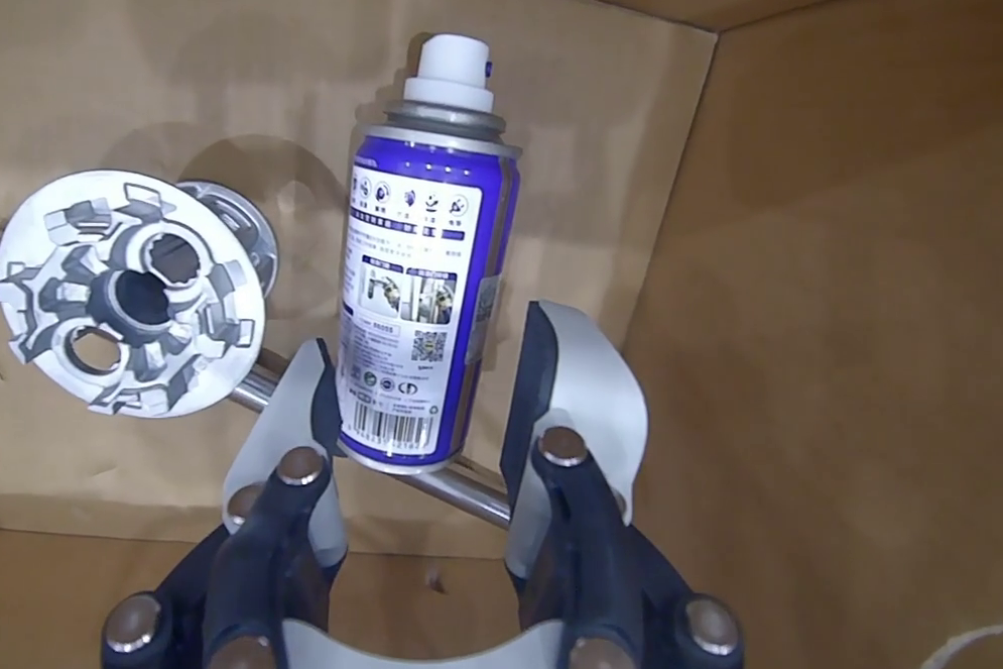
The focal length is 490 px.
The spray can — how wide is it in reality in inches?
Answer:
1.6
